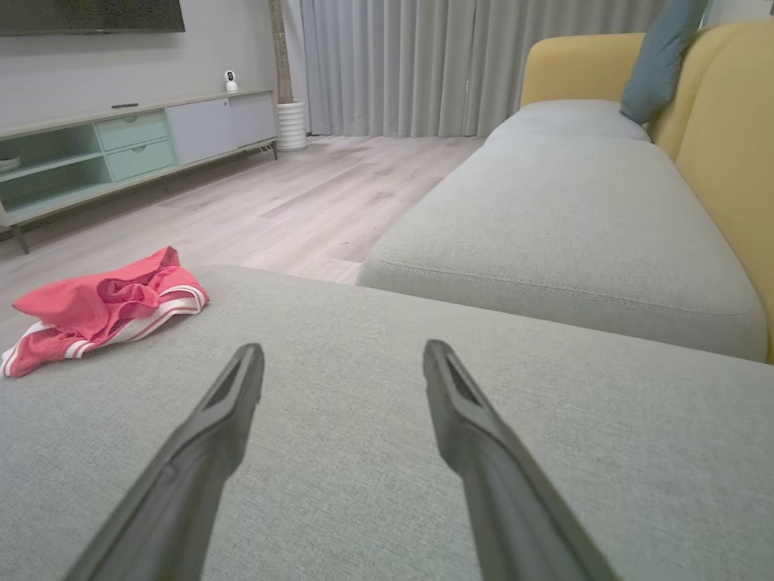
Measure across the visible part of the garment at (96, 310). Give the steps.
Real size ≈ 21.4 cm
Opposite edges: (23, 334), (196, 279)
Apparent size = sqrt((196 - 23)^2 + (334 - 279)^2) = 182 px
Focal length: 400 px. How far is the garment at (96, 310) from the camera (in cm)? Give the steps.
Depth = focal length * real size / apparent size = 400 * 21.4 / 182 = 47.0 cm
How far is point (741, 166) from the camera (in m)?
0.69
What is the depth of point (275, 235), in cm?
174.8
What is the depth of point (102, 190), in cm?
203.4
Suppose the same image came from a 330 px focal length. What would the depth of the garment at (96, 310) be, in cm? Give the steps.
Depth = focal length * real size / apparent size = 330 * 21.4 / 182 = 38.8 cm
